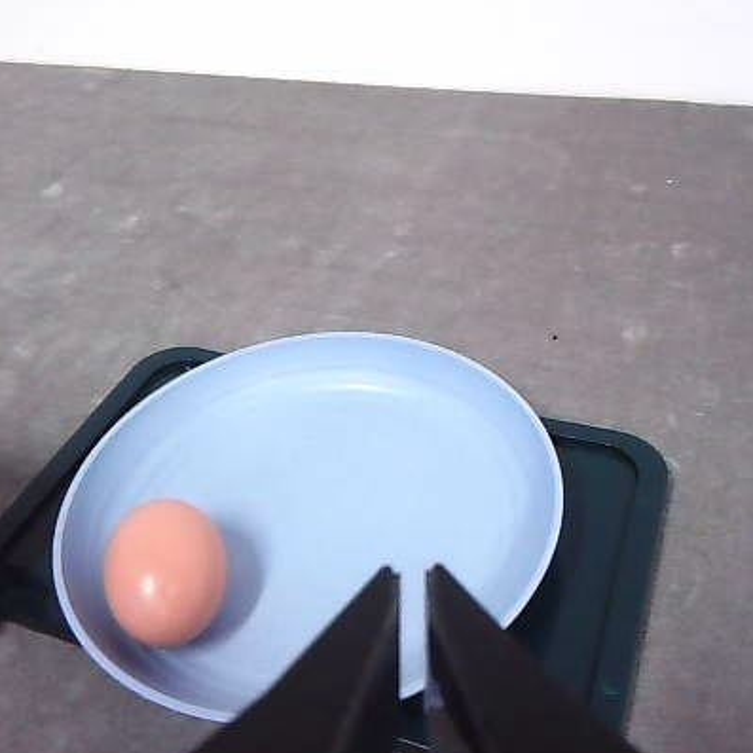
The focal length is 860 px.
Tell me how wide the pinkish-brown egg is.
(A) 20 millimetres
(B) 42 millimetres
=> B
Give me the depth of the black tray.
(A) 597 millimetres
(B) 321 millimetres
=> B
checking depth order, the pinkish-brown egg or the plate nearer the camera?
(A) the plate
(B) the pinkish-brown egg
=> B
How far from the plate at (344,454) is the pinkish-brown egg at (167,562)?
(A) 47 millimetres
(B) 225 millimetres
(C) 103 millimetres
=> C
